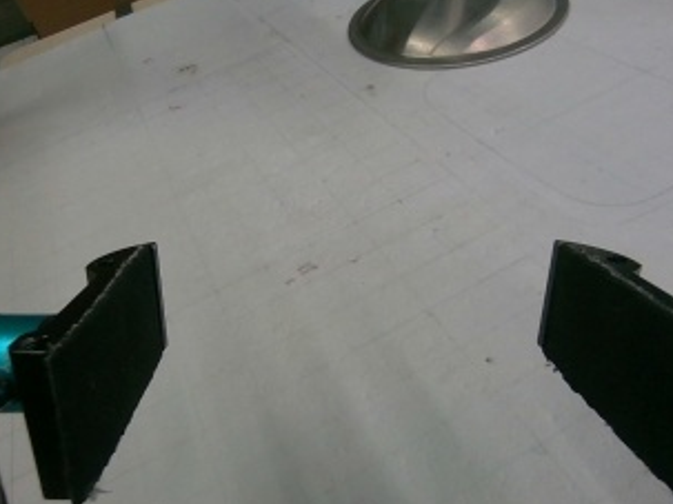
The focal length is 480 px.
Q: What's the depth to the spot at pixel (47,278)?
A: From where the picture was taken, the spot at pixel (47,278) is about 23.7cm away.
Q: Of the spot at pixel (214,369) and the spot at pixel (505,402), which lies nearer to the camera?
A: When the spot at pixel (214,369) and the spot at pixel (505,402) are compared by distance to the camera, the closer is the spot at pixel (505,402).
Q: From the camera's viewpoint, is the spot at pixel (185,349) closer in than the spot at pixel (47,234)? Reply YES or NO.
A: YES
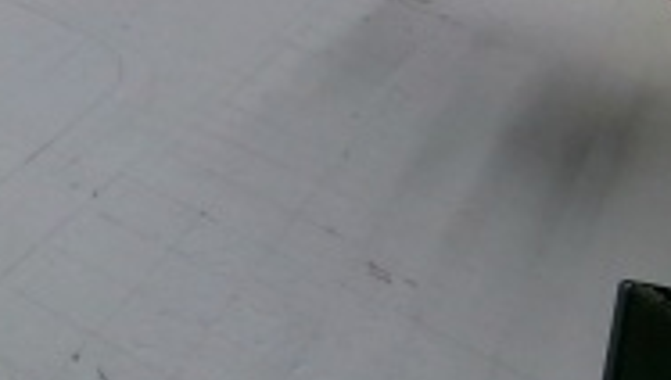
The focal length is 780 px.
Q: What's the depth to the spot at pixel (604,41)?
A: From where the picture was taken, the spot at pixel (604,41) is about 42.0cm away.
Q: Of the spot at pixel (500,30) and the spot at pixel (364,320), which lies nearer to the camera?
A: When the spot at pixel (500,30) and the spot at pixel (364,320) are compared by distance to the camera, the closer is the spot at pixel (364,320).
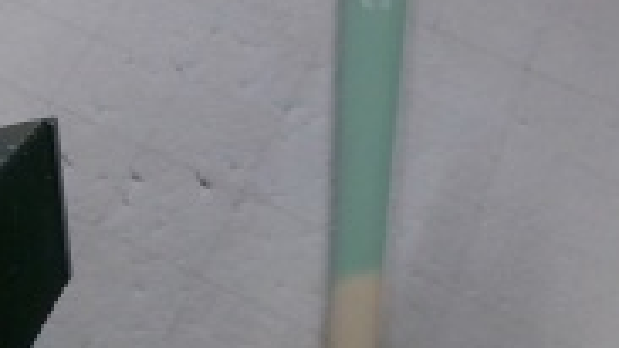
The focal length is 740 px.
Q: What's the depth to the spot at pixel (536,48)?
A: From where the picture was taken, the spot at pixel (536,48) is about 18.0cm away.
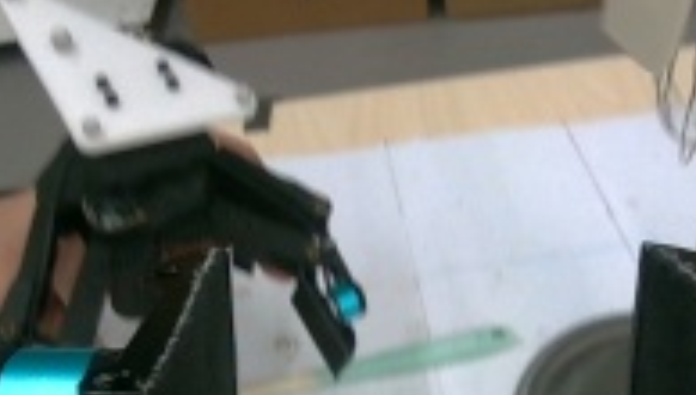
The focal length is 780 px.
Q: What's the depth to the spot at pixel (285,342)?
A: From where the picture was taken, the spot at pixel (285,342) is about 42.7cm away.
